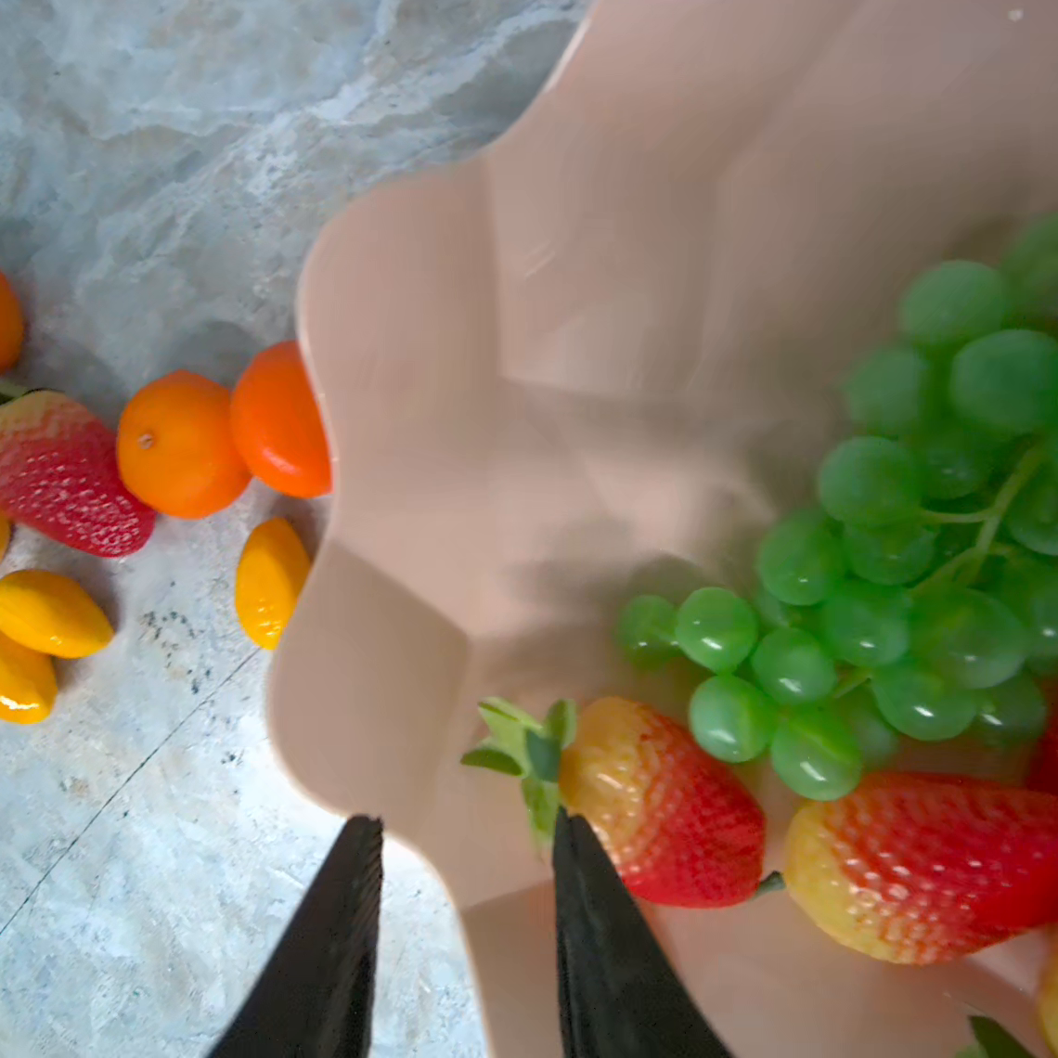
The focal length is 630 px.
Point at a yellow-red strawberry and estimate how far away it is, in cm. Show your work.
Location: (612, 762)
Edge pixels: (483, 703), (761, 874)
Span in the image = sqrt((761 - 483)^2 + (874 - 703)^2) = 326 px
Real span ≈ 7.6 cm
Distance = focal length * real span / span in the image = 630 * 7.6 / 326 = 14.7 cm
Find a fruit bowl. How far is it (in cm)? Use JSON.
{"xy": [594, 313], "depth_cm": 16.1}
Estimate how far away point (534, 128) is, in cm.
13.5
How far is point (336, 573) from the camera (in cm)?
14.7
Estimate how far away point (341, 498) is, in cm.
14.8
